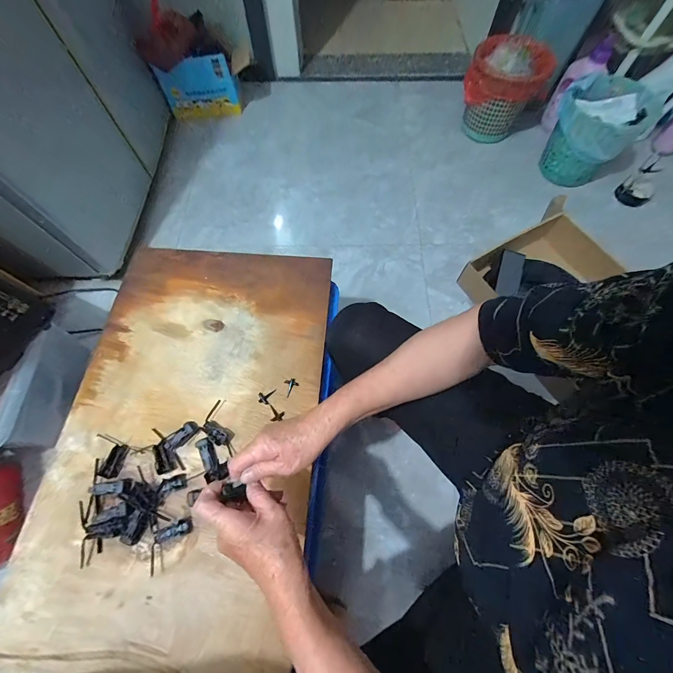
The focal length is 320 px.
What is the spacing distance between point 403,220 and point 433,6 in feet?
4.895

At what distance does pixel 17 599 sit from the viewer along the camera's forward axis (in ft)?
1.350

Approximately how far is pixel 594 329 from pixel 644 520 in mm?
132

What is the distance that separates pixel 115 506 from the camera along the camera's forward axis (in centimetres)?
44.5

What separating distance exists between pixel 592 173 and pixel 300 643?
1363mm

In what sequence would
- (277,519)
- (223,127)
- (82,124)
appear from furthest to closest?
(223,127) > (82,124) > (277,519)

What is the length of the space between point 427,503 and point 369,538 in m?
0.156

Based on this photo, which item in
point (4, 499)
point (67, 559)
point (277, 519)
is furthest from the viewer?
point (4, 499)

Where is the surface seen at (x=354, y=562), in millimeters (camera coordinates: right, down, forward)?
(41, 497, 695)

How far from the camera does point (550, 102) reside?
105.0 cm

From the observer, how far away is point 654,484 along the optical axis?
7.66 inches

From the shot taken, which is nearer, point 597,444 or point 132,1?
point 597,444

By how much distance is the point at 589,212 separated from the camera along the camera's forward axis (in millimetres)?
1100

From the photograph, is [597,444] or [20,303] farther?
[20,303]

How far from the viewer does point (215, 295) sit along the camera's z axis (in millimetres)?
593

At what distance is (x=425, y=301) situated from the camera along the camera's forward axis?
0.931 meters

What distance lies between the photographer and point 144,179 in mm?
1025

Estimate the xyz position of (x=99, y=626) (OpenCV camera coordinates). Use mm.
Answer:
(-302, 369, 402)

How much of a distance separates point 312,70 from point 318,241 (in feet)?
2.946

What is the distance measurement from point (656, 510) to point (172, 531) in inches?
20.23

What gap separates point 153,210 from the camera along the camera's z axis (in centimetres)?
106.1

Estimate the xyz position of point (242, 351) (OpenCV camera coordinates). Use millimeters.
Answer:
(-163, 25, 548)

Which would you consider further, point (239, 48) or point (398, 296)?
point (239, 48)
